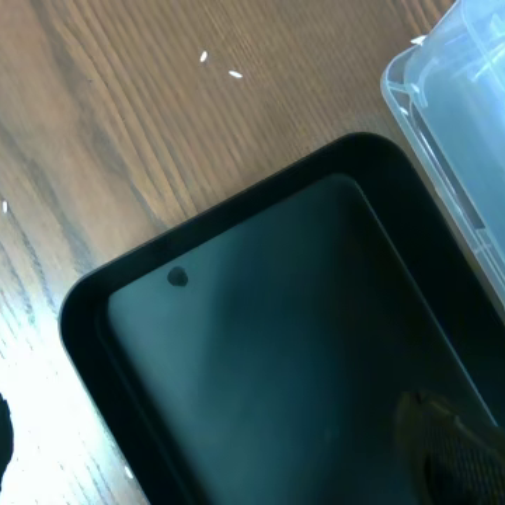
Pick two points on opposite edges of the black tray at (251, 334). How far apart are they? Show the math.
Actual size ~ 19.7 cm
Opposite edges: (140, 481), (484, 295)
Apparent size = sqrt((484 - 140)**2 + (481 - 295)**2) = 391 px
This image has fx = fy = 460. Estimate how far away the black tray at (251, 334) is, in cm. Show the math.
Depth = focal length * actual size / apparent size = 460 * 19.7 / 391 = 23.2 cm
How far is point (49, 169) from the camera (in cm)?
25.7
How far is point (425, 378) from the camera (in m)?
0.256
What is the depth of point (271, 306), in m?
0.254
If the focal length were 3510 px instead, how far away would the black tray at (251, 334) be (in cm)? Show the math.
Depth = focal length * actual size / apparent size = 3510 * 19.7 / 391 = 176.8 cm
